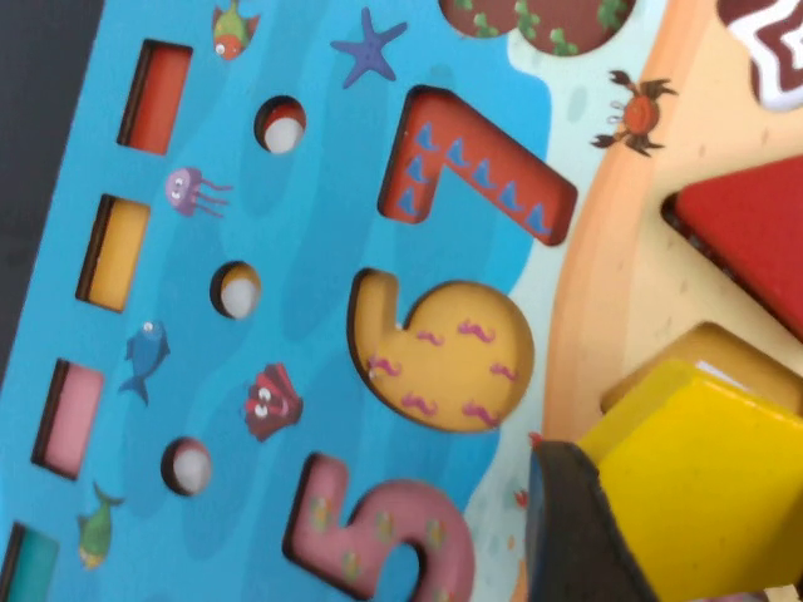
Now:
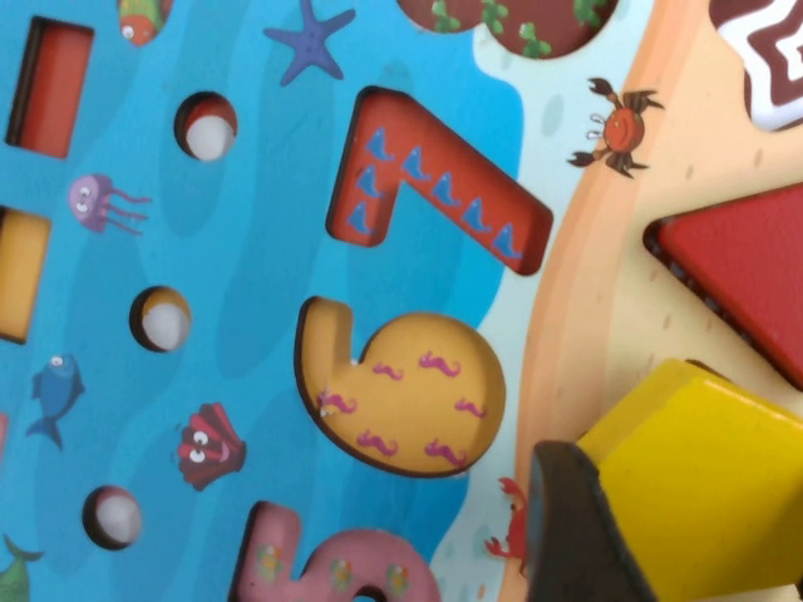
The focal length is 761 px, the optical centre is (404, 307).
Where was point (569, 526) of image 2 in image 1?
on the gripper
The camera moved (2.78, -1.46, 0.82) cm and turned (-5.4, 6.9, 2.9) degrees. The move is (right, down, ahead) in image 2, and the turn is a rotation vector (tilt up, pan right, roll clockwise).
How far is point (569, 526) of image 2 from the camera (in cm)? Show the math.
Same point in image 1: it moves with the camera, so can't triangulate
Estimated depth ≈ 8.6 cm
